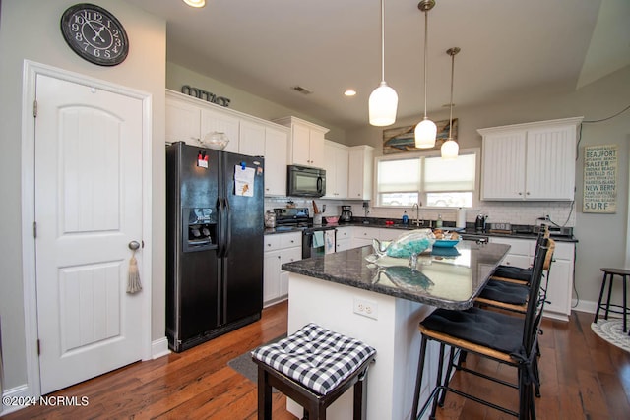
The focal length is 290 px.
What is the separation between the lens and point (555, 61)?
2869 millimetres

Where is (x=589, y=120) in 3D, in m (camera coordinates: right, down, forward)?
(3.35, -1.09, 3.52)

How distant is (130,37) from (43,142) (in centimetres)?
99

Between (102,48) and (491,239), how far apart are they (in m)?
4.38

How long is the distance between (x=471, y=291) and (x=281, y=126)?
323cm

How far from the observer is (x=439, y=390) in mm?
1658

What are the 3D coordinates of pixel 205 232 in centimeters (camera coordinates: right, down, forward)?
(-101, 21, 264)

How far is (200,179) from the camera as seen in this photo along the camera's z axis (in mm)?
2523

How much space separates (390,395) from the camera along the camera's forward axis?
1327 mm

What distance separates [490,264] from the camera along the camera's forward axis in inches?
71.9

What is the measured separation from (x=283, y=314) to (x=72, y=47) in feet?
9.62

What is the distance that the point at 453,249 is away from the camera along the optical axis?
2.40m

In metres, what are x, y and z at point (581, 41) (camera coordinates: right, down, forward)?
(2.32, -1.47, 2.51)

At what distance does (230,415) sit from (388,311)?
1.21 metres

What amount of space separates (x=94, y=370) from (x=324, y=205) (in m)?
3.82

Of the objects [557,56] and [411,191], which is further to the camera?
[411,191]

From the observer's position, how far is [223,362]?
229 centimetres

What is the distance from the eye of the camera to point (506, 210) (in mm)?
4066

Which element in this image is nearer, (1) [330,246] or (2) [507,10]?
(2) [507,10]

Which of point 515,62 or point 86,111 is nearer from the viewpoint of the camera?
point 86,111

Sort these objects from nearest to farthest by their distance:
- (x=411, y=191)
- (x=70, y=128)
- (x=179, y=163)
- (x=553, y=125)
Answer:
(x=70, y=128)
(x=179, y=163)
(x=553, y=125)
(x=411, y=191)

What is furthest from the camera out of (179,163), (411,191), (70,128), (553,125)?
(411,191)

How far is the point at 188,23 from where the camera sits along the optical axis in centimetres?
237
